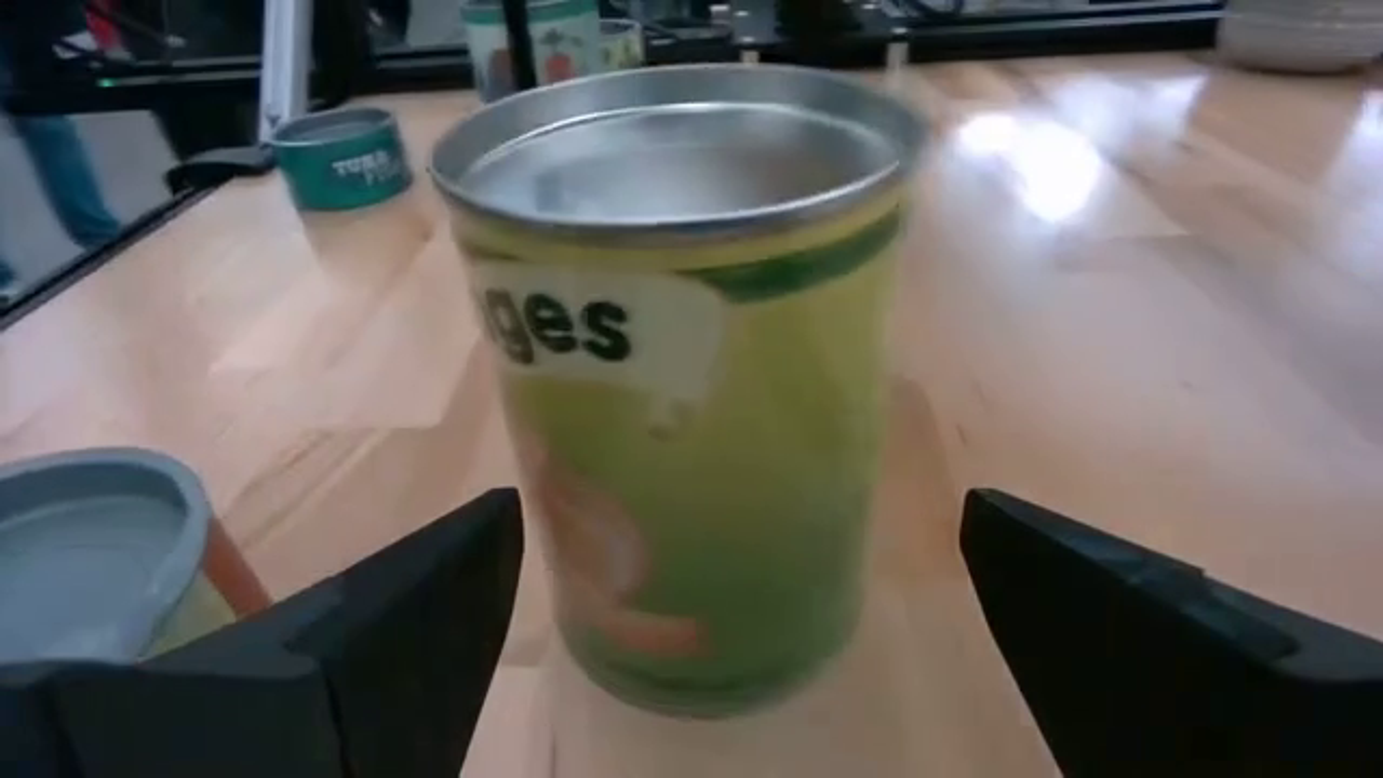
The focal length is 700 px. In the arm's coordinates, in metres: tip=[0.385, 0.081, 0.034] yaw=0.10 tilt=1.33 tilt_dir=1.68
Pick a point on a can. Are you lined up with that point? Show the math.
Can: at (683, 390)
Where the gripper would land if lowered vertically: (753, 686)
Offset right in the image ≈ -0.010 m
Offset up in the image ≈ -0.009 m, after correcting for the viewing angle (in raw pixels, the point is above the landing spot)
Image right, in the arm's axes = (cos(yaw), sin(yaw)) = (cos(0.10), sin(0.10)) = (0.995, 0.100)
Image up, in the arm's axes = (-sin(yaw), cos(yaw)) = (-0.100, 0.995)
Move = offset right × image right + offset up × image up = -0.010 × (0.995, 0.100) + (-0.009) × (-0.100, 0.995) = (-0.009, -0.010) m
New position = tip + move = (0.385, 0.081) + (-0.009, -0.010) = (0.376, 0.071) m
Distance to move = √((-0.009)² + (-0.010)²) = 0.013 m
Lined up (within 0.02 m)? 0.013 < 0.02, so yes
